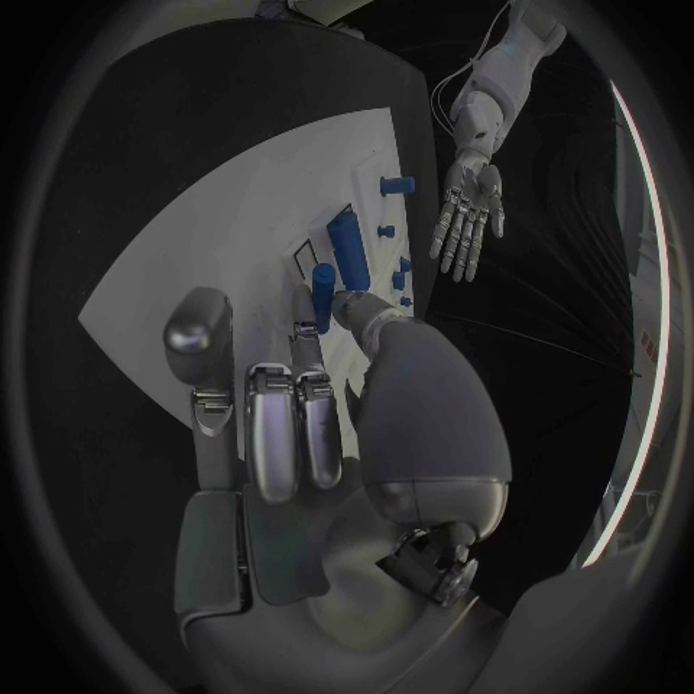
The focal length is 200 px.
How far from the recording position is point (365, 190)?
22.5 centimetres

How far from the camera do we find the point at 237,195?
0.11 metres

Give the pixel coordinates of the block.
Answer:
(344, 234)

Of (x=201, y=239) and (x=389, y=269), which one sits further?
(x=389, y=269)

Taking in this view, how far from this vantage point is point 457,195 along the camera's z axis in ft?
0.88

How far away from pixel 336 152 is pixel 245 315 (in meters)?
0.17

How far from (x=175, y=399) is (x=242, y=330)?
64 millimetres

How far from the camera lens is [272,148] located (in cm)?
12.2

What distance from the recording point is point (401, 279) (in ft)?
1.04

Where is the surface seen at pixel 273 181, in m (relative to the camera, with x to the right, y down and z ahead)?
(-0.056, -0.108, 0.131)

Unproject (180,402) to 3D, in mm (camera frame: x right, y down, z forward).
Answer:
(-112, 32, 104)

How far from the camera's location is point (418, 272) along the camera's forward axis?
505 mm

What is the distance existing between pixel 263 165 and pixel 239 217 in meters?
0.04

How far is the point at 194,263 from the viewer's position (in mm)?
99

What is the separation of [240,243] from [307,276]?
0.07 meters

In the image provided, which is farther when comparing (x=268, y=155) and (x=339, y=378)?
(x=339, y=378)

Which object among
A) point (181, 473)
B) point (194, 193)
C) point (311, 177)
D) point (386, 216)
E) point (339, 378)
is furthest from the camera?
point (386, 216)

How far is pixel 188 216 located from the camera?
8.9 cm
